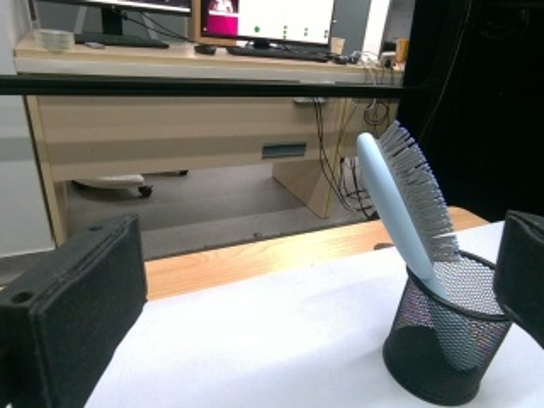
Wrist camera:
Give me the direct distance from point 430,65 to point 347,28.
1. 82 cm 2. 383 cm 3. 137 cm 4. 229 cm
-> 2.
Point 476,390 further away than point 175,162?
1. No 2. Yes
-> 1.
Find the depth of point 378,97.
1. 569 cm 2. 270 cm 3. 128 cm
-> 3.
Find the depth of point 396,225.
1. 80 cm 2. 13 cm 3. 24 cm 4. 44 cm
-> 3.
